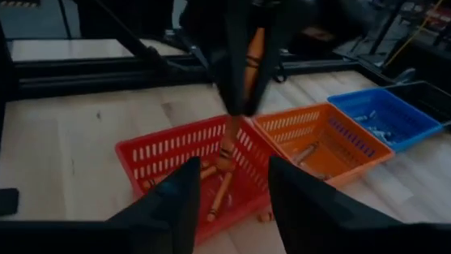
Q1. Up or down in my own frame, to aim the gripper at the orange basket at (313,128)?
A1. Down.

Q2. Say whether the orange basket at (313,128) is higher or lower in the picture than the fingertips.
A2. Higher.

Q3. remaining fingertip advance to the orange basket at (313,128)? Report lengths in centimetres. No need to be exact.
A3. 27 cm.

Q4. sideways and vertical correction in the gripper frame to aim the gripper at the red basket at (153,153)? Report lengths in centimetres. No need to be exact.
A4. Left 7 cm, then down 7 cm.

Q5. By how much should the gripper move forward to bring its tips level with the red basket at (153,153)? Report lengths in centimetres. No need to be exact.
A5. 15 cm.

